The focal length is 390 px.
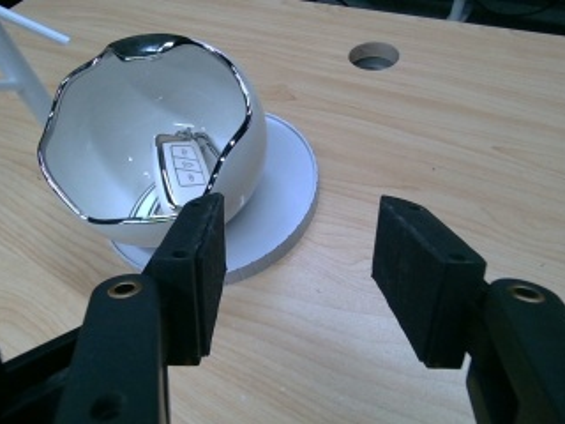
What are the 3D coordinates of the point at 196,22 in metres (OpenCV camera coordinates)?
(-0.105, -0.234, 0.467)

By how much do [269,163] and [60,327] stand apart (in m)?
0.18

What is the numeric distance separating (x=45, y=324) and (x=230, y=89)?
0.20 meters

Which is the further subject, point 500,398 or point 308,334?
point 308,334

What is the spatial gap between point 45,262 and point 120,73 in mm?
151

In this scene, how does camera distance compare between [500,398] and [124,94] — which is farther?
[124,94]

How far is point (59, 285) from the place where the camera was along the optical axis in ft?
0.88

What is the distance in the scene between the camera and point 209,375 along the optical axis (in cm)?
22.2

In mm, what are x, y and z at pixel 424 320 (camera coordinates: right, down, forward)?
(30, 23, 82)

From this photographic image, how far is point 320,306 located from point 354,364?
3.9cm

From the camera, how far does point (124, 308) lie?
0.06 metres

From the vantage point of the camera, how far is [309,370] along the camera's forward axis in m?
0.22

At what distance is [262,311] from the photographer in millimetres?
241

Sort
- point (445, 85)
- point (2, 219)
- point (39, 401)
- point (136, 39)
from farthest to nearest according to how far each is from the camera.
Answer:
point (445, 85), point (2, 219), point (136, 39), point (39, 401)

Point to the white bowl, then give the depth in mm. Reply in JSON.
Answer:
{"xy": [115, 124], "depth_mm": 272}

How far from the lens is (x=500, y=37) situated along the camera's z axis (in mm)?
381

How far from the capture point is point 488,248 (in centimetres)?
25.1

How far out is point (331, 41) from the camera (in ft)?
1.35
